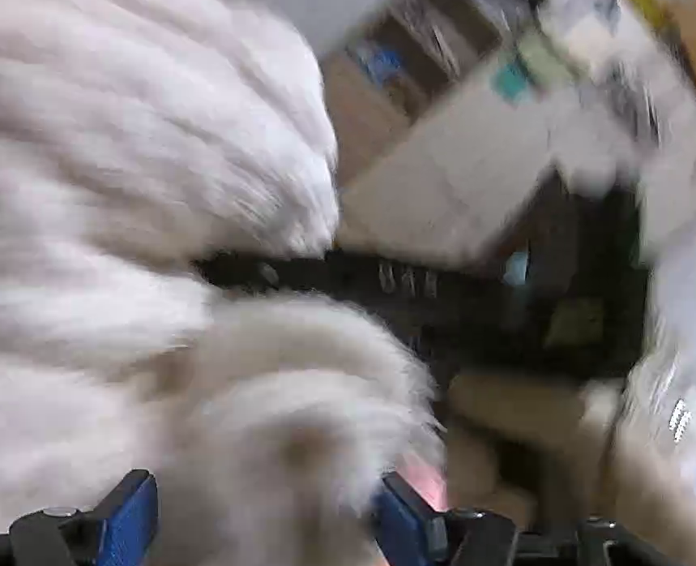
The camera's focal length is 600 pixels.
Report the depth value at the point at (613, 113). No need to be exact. approx. 228cm
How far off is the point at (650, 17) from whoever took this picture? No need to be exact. approx. 223cm
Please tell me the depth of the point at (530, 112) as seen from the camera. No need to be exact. approx. 232cm
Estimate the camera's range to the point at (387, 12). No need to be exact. approx. 242cm
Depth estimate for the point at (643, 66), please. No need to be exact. approx. 221cm
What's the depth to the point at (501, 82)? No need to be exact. approx. 231cm
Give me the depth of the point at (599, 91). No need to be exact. approx. 226cm
